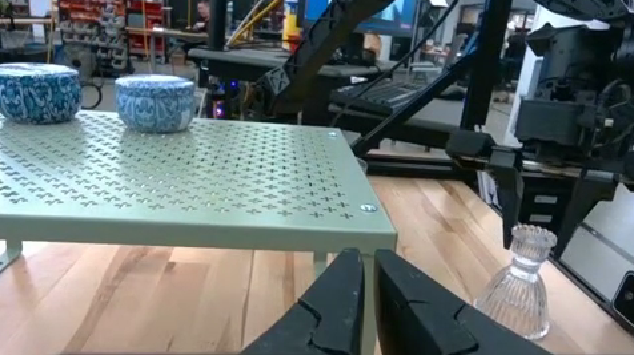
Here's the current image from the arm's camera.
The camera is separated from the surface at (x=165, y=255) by 39 centimeters.
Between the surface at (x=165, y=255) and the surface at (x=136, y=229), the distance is 18 centimeters.
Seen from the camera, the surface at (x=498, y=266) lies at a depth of 41 centimeters.
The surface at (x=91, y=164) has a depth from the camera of 28 centimeters.
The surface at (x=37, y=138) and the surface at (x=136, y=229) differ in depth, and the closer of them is the surface at (x=136, y=229).
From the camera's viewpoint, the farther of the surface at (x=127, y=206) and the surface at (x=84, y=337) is the surface at (x=84, y=337).
